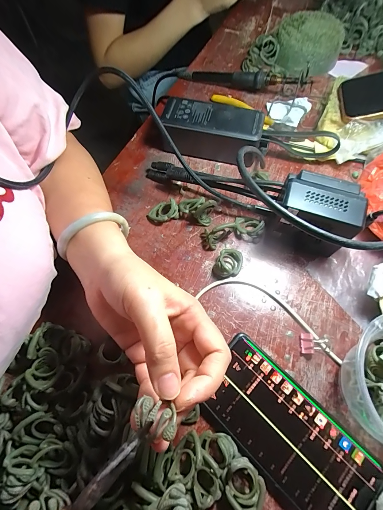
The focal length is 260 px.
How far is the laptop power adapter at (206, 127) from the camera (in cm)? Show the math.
Edge pixels: (160, 120), (261, 138)
Real size ≈ 13.7 cm
Apparent size = √((261 - 160)² + (138 - 120)²) = 103 px
Depth = focal length × real size / apparent size = 260 × 13.7 / 103 = 34.6 cm
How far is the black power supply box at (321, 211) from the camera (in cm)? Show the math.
Edge pixels: (277, 201), (367, 201)
Real size ≈ 9.7 cm
Apparent size = 367 - 277 = 90 px
Depth = focal length × real size / apparent size = 260 × 9.7 / 90 = 28.0 cm
